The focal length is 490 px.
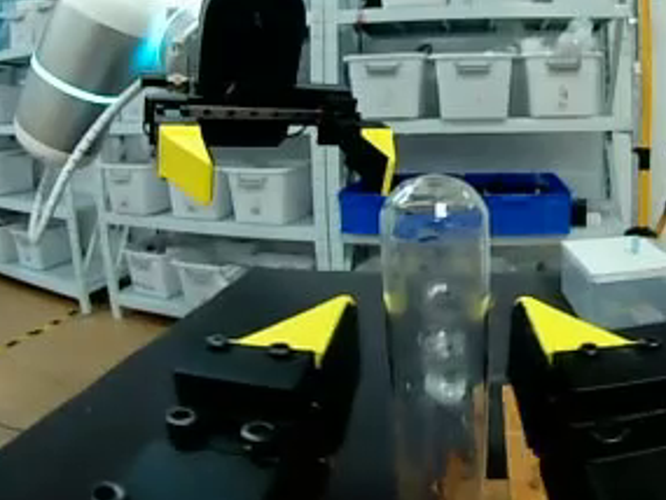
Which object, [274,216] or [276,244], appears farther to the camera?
[276,244]

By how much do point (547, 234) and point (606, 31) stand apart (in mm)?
981

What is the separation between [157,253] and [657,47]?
8.558 feet

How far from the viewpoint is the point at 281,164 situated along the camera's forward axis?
2357 mm

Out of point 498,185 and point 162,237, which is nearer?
point 498,185

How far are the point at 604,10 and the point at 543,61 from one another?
321 mm

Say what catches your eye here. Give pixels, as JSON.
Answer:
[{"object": "clear test tube", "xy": [438, 468]}]

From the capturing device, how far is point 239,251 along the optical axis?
2333mm

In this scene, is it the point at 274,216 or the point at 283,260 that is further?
the point at 283,260

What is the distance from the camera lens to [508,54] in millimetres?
1478

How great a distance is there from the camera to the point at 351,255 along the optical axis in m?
2.064

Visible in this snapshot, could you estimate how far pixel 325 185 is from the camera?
188.1cm

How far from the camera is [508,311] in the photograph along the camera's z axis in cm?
53.4

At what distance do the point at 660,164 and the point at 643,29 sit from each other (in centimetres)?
86.1

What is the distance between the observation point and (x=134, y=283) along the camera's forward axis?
7.895 feet

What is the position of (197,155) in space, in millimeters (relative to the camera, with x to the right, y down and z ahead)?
(-60, -39, 210)

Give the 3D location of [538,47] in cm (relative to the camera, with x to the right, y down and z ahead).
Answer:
(70.0, -68.2, 148.0)

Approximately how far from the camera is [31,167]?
282.1 centimetres
